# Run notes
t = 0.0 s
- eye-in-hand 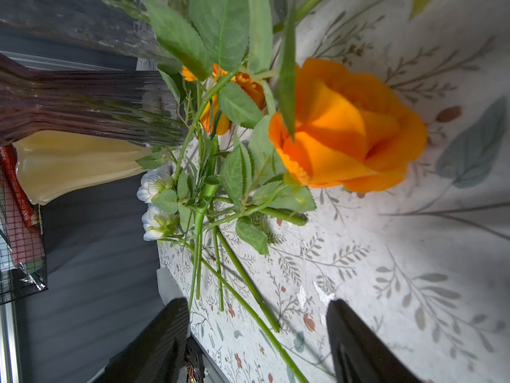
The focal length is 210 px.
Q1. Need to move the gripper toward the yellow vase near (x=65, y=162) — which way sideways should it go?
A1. left

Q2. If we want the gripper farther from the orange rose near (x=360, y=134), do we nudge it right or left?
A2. left

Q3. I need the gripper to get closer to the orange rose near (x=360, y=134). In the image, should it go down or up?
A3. up

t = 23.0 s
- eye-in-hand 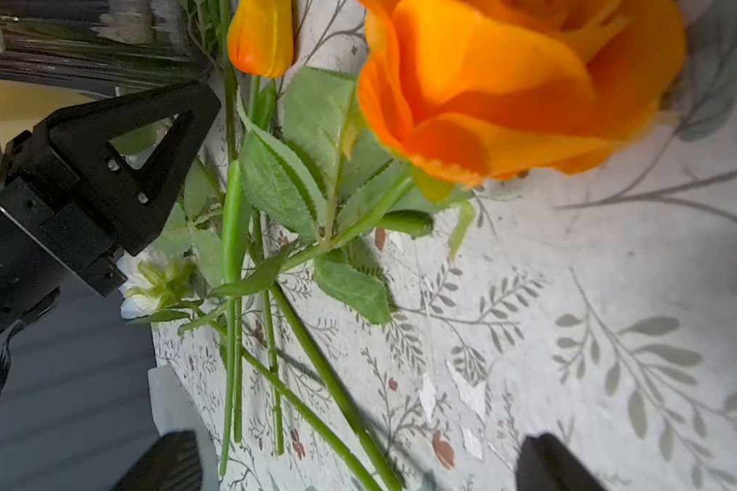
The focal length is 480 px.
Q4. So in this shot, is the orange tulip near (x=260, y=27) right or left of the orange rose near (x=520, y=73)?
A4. left

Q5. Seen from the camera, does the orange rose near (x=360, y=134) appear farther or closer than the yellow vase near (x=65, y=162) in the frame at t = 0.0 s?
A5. closer

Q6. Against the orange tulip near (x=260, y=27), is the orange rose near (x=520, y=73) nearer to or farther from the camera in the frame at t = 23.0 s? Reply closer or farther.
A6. closer

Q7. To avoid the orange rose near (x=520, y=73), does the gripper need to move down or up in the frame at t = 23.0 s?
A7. down

